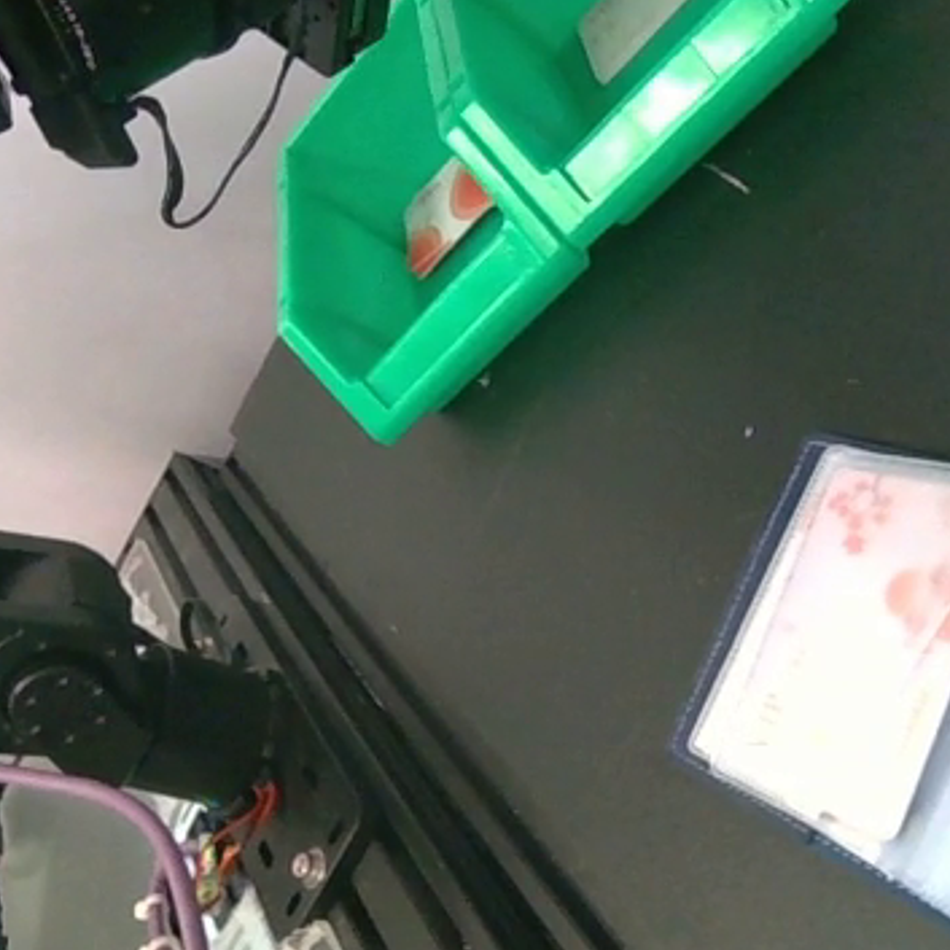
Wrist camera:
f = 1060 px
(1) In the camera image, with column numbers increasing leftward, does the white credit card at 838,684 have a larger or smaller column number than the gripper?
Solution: Smaller.
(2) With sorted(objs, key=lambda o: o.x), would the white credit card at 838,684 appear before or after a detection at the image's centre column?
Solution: After.
